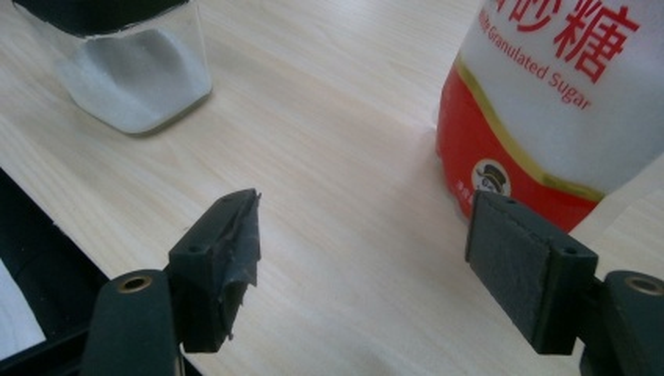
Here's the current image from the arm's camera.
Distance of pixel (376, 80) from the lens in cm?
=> 27.2 cm
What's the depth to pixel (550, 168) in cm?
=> 13.6 cm
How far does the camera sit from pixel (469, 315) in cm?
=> 16.1 cm
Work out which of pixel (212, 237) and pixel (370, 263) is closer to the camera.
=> pixel (212, 237)
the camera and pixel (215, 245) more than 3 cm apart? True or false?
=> true
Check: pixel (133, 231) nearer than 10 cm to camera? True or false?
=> false
